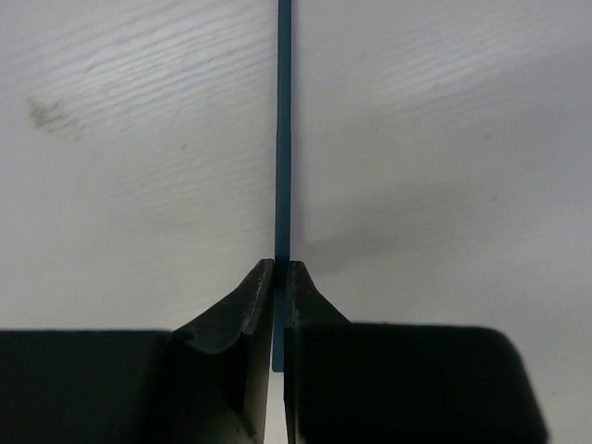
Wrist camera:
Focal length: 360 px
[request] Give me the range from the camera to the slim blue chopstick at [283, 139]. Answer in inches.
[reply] 5.7 in
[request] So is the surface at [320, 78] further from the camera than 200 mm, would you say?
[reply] no
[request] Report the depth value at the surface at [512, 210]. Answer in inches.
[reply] 6.0 in
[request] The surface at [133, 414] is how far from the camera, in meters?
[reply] 0.037 m
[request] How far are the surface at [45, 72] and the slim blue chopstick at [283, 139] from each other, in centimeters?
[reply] 9.9 cm
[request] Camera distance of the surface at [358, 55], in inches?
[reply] 5.4 in
